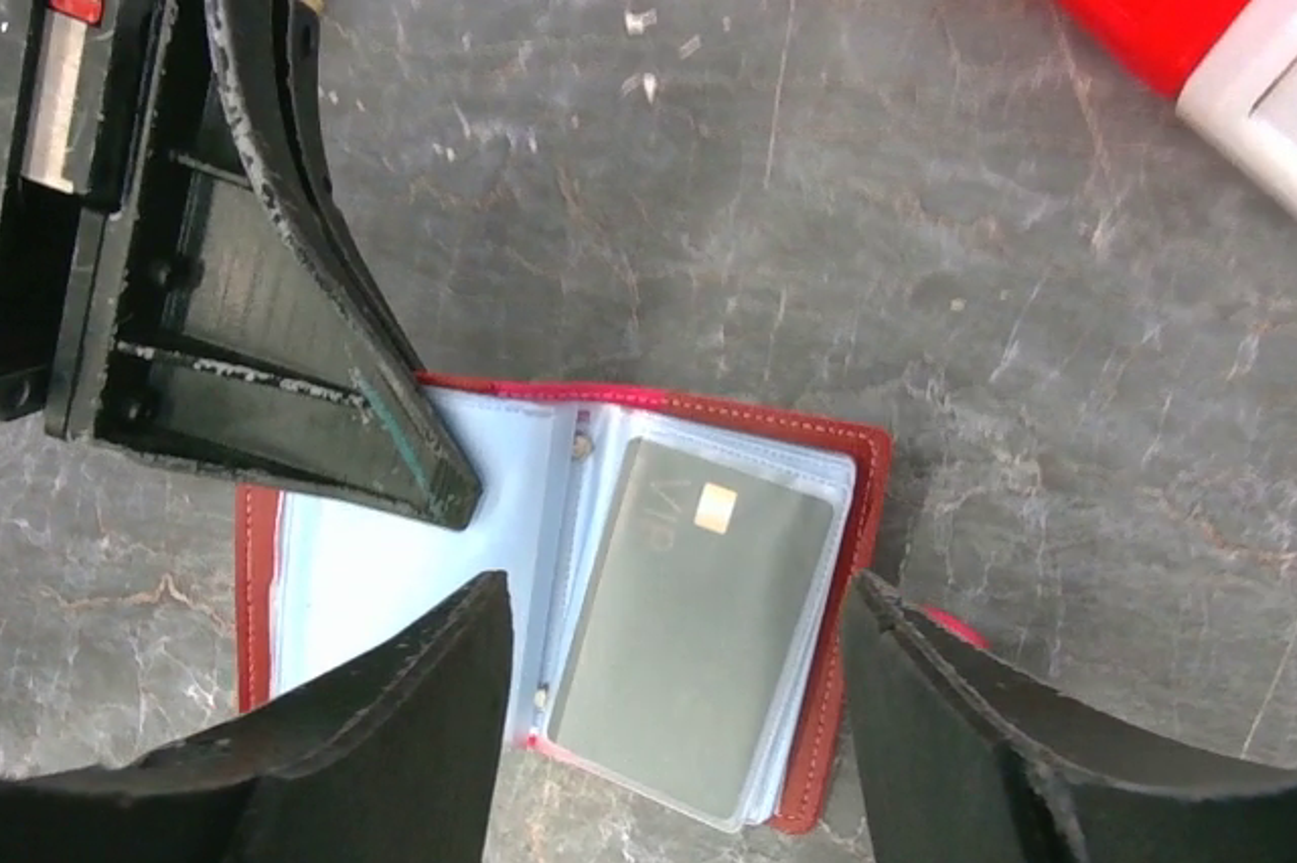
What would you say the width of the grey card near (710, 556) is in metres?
0.051
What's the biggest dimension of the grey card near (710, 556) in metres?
0.083
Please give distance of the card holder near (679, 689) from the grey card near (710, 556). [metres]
0.034
